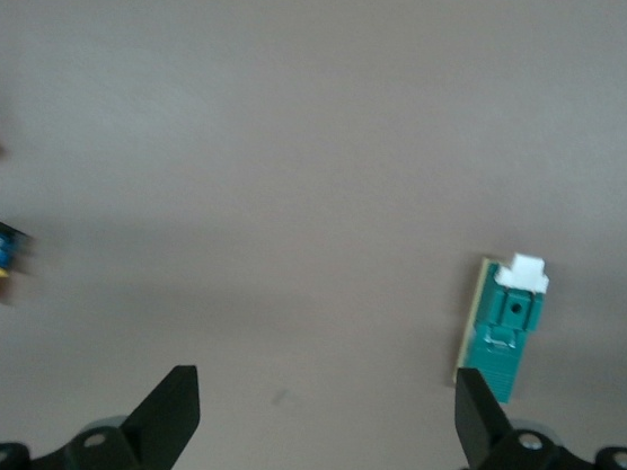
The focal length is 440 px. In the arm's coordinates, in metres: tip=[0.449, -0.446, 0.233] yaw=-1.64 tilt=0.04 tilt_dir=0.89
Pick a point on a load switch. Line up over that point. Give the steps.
Load switch: at (506, 329)
Spot straight below the gripper: (351, 275)
Gap right in the image ≈ 0.133 m
Gap up in the image ≈ -0.042 m
Image right, in the arm's axes = (cos(yaw), sin(yaw)) = (cos(-1.64), sin(-1.64)) = (-0.069, -0.998)
Image up, in the arm's axes = (-sin(yaw), cos(yaw)) = (0.998, -0.069)
Move = gap right · image right + gap up · image up = 0.133 · (-0.069, -0.998) + (-0.042) · (0.998, -0.069) = (-0.051, -0.130) m
Target = tip + move = (0.449, -0.446) + (-0.051, -0.130) = (0.398, -0.576) m
Length of the move = √((-0.051)² + (-0.130)²) = 0.140 m
Lined up to begin with (within 0.02 m)? 0.140 ≥ 0.02, so no
